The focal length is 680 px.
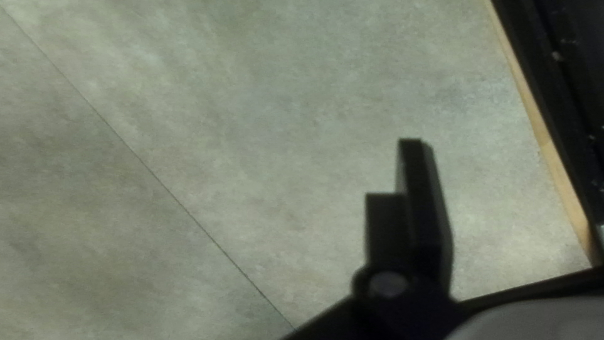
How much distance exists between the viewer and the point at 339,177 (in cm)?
29.4

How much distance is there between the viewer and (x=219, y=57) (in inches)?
10.30

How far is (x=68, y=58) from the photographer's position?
0.27 metres

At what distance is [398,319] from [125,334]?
322mm

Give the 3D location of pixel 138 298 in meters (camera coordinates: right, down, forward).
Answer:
(-0.087, 0.069, 0.370)

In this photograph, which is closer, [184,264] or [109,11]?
[109,11]

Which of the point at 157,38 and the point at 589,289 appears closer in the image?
the point at 157,38

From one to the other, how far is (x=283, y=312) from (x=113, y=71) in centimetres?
16.0

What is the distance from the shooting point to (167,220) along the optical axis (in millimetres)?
326

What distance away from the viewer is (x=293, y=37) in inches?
9.87

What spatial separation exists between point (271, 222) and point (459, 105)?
107mm

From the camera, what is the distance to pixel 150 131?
0.955ft

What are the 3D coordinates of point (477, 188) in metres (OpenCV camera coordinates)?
(0.076, 0.008, 0.287)

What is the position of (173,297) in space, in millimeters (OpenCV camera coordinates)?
(-68, 68, 366)

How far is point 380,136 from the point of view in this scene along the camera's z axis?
276 millimetres

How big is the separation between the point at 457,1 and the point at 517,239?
123 mm

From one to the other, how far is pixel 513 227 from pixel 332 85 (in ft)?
0.35

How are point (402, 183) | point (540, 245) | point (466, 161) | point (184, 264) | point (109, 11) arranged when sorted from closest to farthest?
1. point (402, 183)
2. point (109, 11)
3. point (466, 161)
4. point (540, 245)
5. point (184, 264)

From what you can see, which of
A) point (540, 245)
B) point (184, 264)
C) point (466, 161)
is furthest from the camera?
point (184, 264)

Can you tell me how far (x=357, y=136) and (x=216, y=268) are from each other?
4.50 inches

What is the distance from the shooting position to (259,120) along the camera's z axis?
0.28 meters

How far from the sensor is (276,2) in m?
0.24

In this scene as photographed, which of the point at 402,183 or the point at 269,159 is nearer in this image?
the point at 402,183
